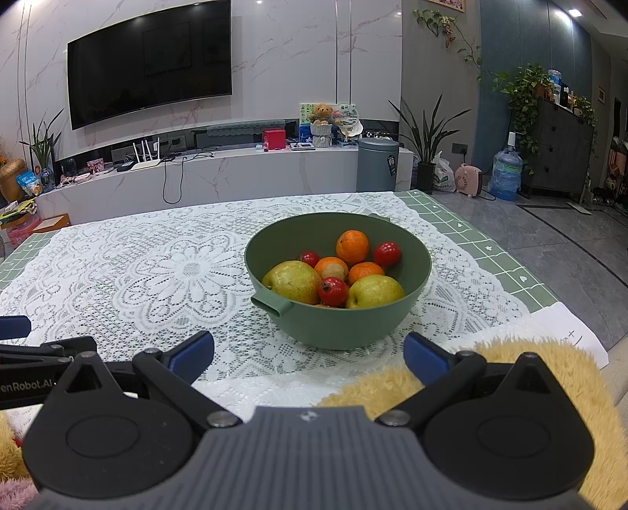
the spot at pixel (300, 377) camera depth ... 26.4 cm
camera-to-spot at pixel (282, 104) distance ... 176.8 cm
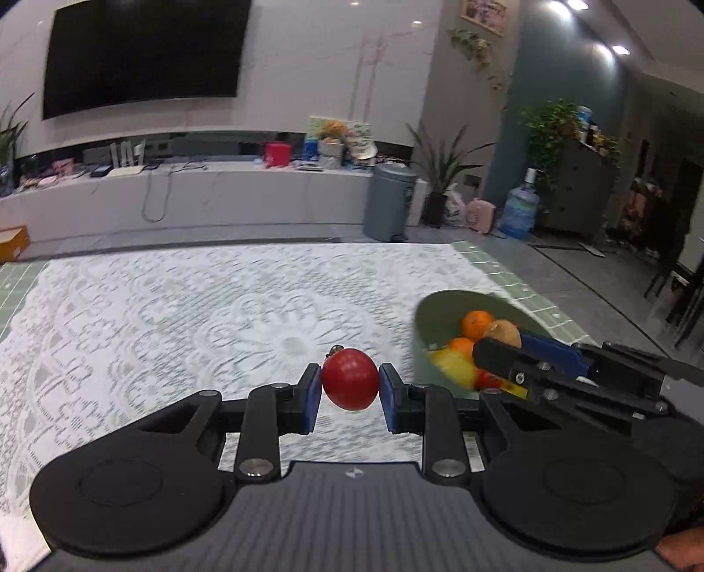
the spot at pixel (420, 345) camera depth ... 30.4 cm
camera-to-spot at pixel (341, 63) distance ... 160.1 cm
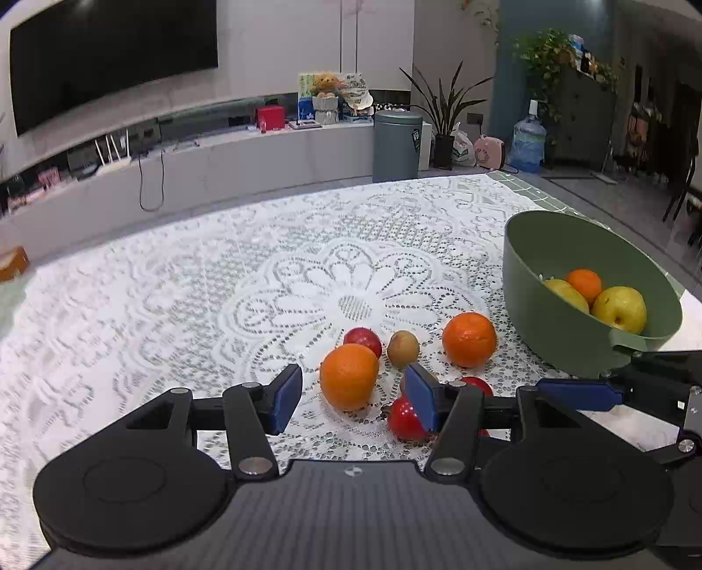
the spot at pixel (334, 296) camera depth ... 31.3 cm
camera-to-spot at pixel (111, 177) distance ... 119.2 cm
